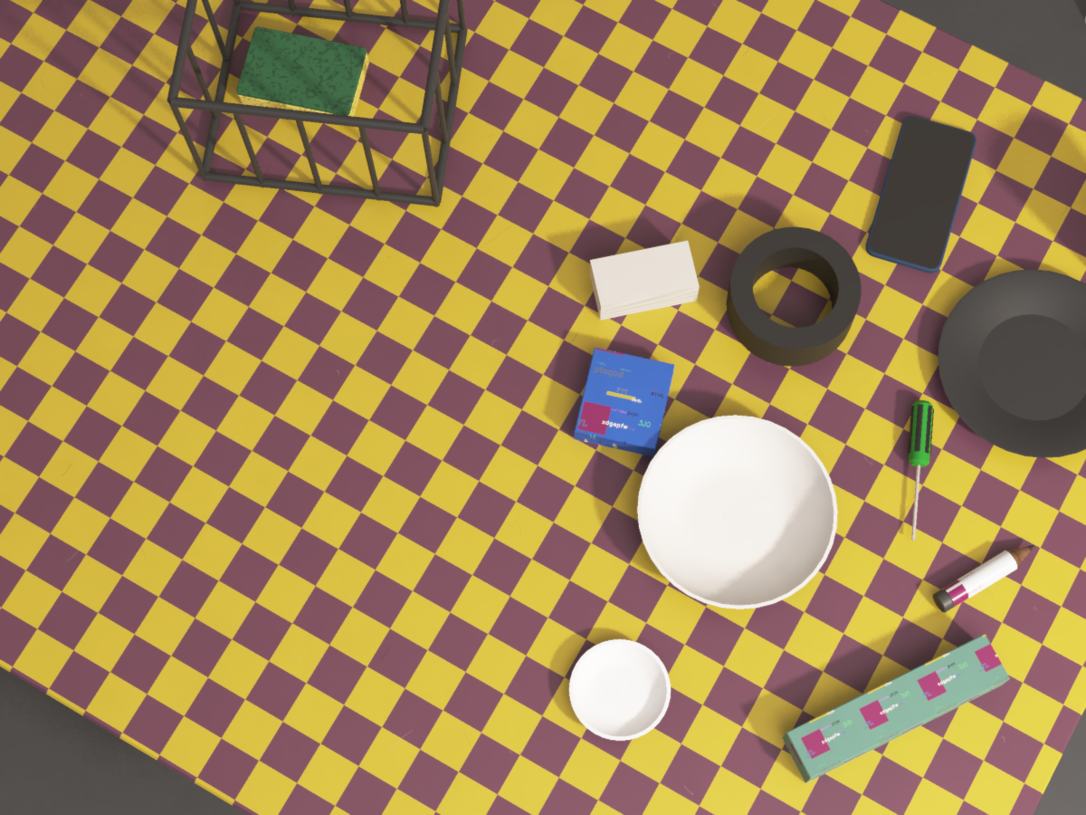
the spot at (842, 760) depth (m): 1.61
the sponge at (302, 73) depth (from camera) (m): 1.81
direct distance the marker at (979, 578)–the plate at (1020, 362) (m): 0.21
the marker at (979, 578) camera depth (m): 1.67
measured depth of the plate at (1020, 362) (m): 1.74
distance from the screwdriver at (919, 444) to the sponge at (302, 73) (m): 0.66
camera depth of the screwdriver at (919, 444) (m): 1.70
the spot at (747, 166) distance from viewpoint (m): 1.81
